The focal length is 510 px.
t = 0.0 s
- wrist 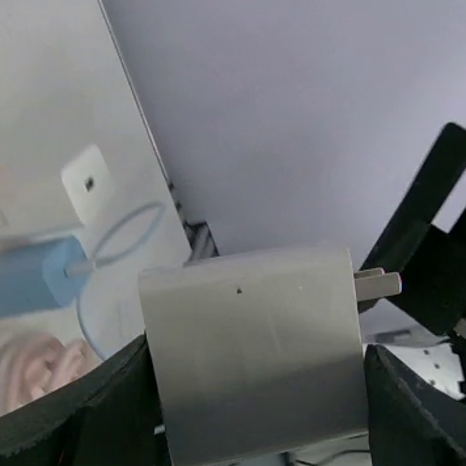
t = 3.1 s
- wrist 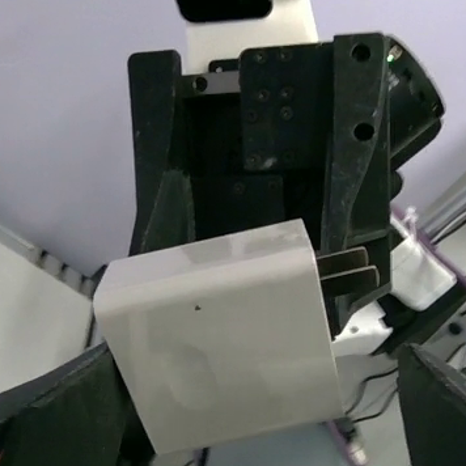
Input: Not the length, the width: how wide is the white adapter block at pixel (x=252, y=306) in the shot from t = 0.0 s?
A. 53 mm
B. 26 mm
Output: A.
